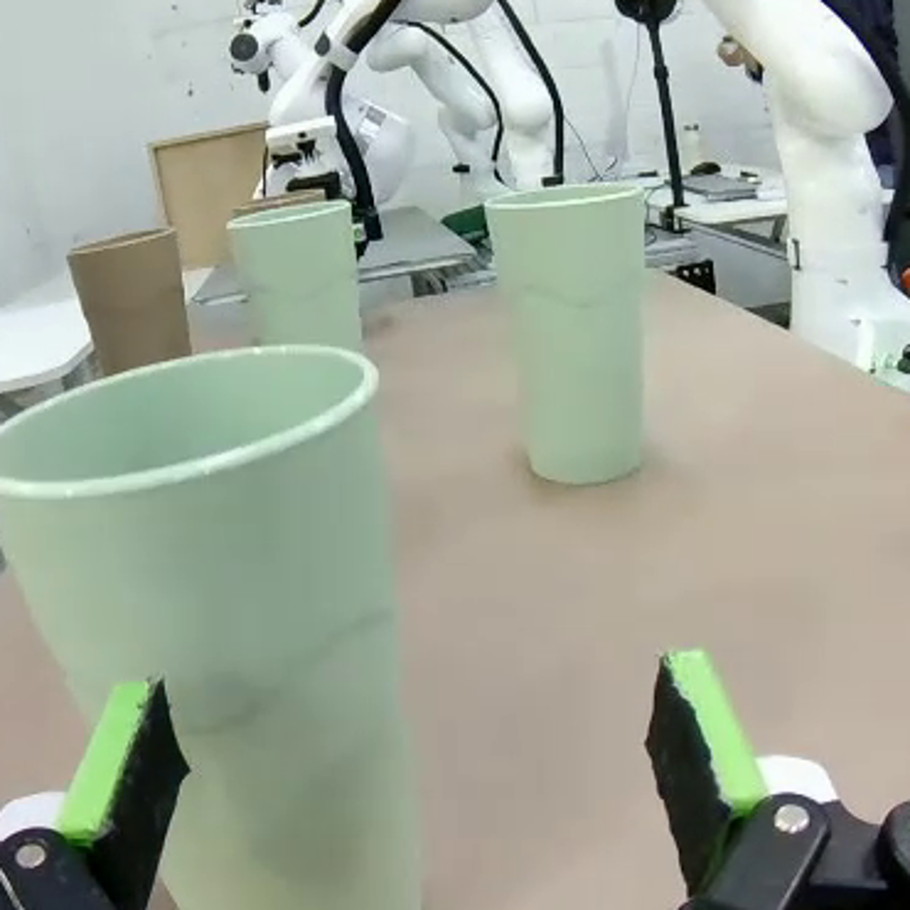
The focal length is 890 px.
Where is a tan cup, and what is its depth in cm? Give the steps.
Position in the image: (126, 276)
Edges: (85, 312), (183, 289)
Span in pixels = √((183 - 85)² + (312 - 289)²) = 101 px
Physical span ≈ 7.8 cm
Depth = focal length · physical span / span in pixels = 890 · 7.8 / 101 = 68.7 cm
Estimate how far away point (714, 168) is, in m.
2.71
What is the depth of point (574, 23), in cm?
316.4
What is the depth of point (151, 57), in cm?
332.4
